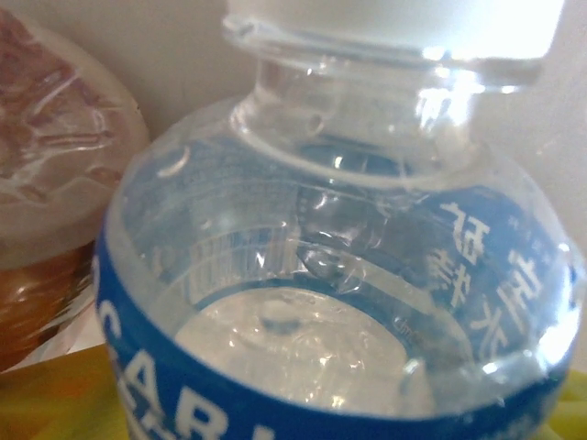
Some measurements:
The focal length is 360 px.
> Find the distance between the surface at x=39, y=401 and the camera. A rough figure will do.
6 cm.
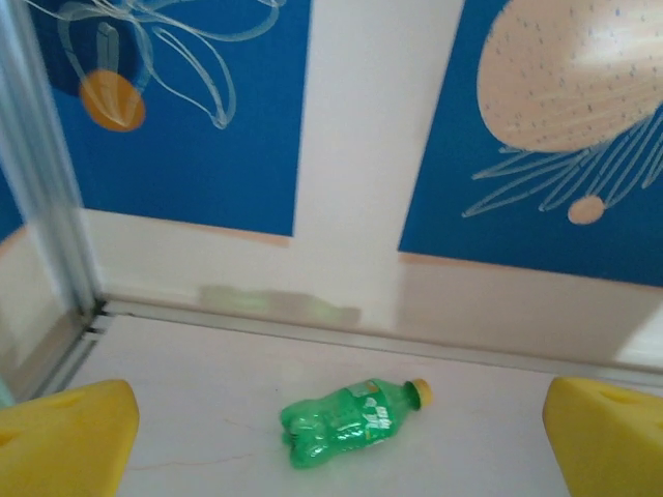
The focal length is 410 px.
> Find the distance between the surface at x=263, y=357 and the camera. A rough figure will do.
49 cm.
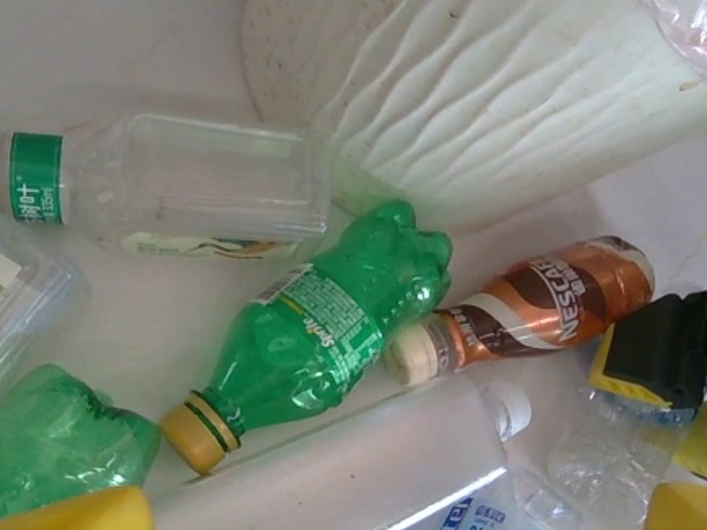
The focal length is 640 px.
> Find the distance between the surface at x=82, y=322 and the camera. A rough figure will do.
30 cm.
